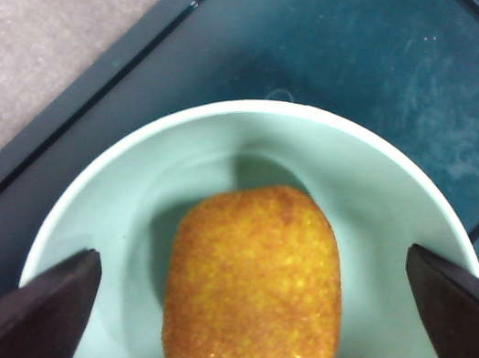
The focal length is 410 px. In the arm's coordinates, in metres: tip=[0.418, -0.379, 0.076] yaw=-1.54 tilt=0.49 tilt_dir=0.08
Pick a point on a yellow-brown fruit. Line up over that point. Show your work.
Yellow-brown fruit: at (254, 281)
Where the gripper would land: (259, 258)
Gap right in the image ≈ -0.001 m
Gap up in the image ≈ -0.006 m
Image right, in the arm's axes = (cos(yaw), sin(yaw)) = (cos(-1.54), sin(-1.54)) = (0.031, -1.000)
Image up, in the arm's axes = (-sin(yaw), cos(yaw)) = (1.000, 0.031)
Move = gap right × image right + gap up × image up = -0.001 × (0.031, -1.000) + (-0.006) × (1.000, 0.031) = (-0.006, 0.001) m
Target = tip + move = (0.418, -0.379) + (-0.006, 0.001) = (0.412, -0.378) m
Distance to move = √((-0.006)² + 0.001²) = 0.006 m
Lined up before the move (within 0.02 m)? 0.006 < 0.02, so yes
